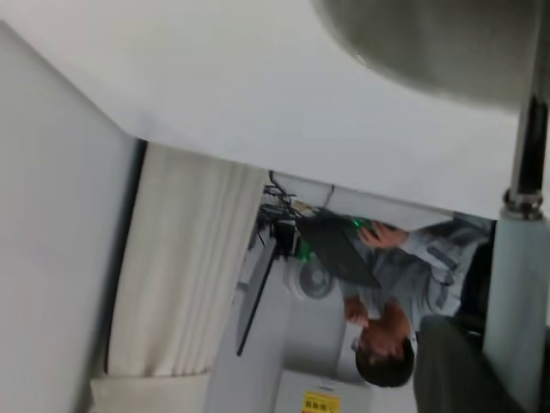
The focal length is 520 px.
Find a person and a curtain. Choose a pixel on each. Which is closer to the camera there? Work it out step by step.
Person: pixel (387, 336), depth ≈ 216.9 cm
Curtain: pixel (181, 275), depth ≈ 79.7 cm
Comparison: 79.7 < 216.9
Closer to the camera: curtain
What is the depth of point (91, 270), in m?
0.76
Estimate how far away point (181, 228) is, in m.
0.79
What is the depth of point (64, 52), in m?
0.47
